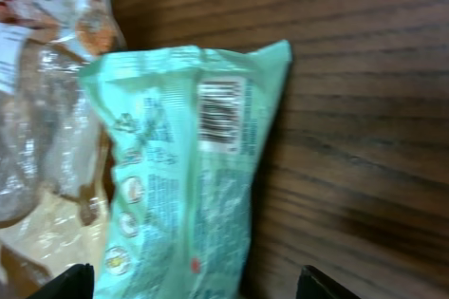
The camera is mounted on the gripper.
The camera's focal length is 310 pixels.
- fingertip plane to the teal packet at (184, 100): 43 millimeters
